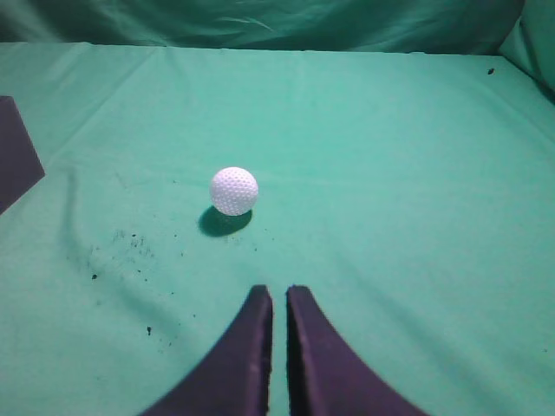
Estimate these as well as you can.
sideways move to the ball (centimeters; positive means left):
2.7
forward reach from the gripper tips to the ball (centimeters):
20.0
